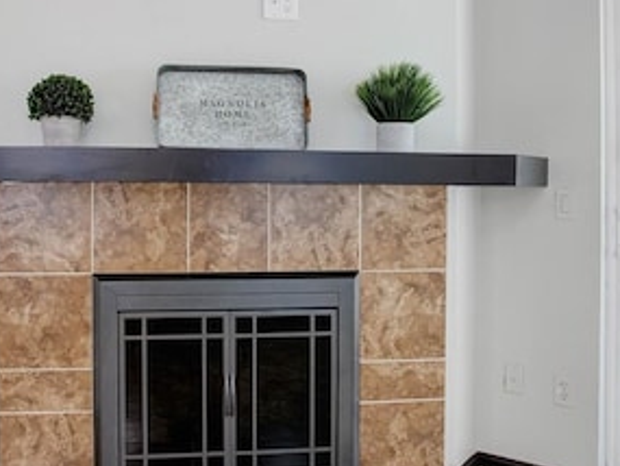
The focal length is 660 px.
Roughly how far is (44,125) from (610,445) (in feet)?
7.20

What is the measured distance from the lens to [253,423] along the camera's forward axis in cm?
229

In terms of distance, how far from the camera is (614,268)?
2403mm

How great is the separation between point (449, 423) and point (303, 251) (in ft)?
2.69

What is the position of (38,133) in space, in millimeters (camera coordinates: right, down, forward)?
(-905, -332, 2158)

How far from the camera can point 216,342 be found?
2.25m

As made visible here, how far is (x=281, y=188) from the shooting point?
2.23 meters

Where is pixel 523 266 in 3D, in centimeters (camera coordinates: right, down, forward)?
(78, 12, 249)

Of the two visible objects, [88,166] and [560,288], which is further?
[560,288]

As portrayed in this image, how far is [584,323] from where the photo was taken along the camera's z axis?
239 cm

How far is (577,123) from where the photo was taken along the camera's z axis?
2351 mm

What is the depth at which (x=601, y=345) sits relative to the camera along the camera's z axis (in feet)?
7.79

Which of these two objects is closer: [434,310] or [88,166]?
[88,166]

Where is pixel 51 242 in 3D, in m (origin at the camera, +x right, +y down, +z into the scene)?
(-0.85, 0.03, 2.15)

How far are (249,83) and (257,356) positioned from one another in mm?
914

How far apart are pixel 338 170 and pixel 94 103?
2.76 ft

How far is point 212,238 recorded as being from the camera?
2.20 m

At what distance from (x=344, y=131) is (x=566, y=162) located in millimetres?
802

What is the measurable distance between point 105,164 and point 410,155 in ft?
3.05

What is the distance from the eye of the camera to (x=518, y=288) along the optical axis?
2503mm

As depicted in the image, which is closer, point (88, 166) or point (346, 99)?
point (88, 166)
